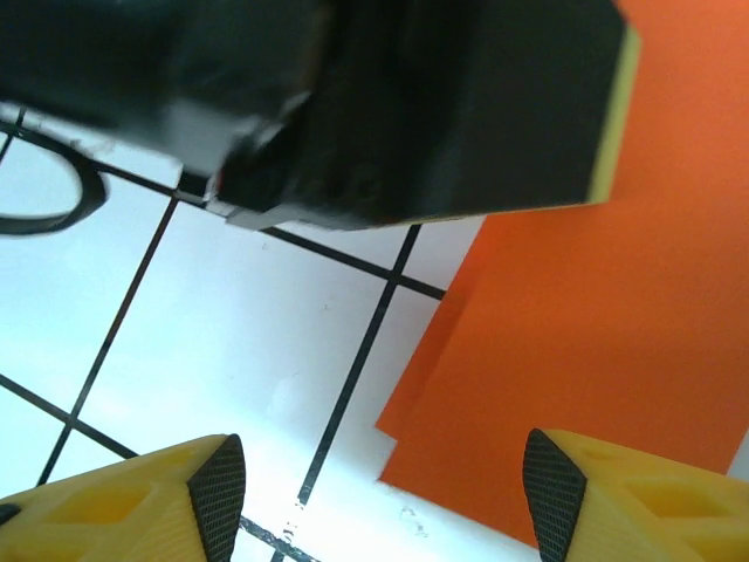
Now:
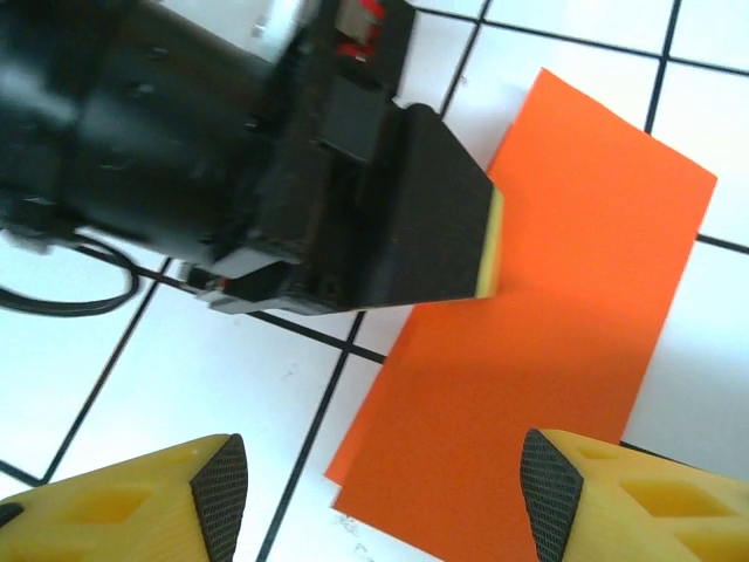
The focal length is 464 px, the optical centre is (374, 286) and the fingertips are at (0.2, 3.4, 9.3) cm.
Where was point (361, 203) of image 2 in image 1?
[412, 52]
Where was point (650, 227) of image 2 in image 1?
out of view
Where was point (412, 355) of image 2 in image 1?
[477, 291]
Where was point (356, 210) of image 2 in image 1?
[404, 66]
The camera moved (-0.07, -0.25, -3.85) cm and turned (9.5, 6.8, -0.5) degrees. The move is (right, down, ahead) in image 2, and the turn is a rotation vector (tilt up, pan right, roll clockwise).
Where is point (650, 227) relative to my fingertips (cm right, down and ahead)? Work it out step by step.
Match in image 1: out of view, so can't triangulate
Depth by eye ≈ 19.8 cm
Right of the camera = (x − centre x) × depth ÷ focal length = (650 − 374) × 19.8 ÷ 464 = 11.8 cm
Down from the camera = (y − centre y) × depth ÷ focal length = (227 − 286) × 19.8 ÷ 464 = -2.5 cm
Offset = (right, down, depth) − fingertips = (11.8, -2.5, 19.8) − (0.2, 3.4, 9.3) = (11.6, -5.9, 10.5) cm
Would the fingertips close on that exact spot? no
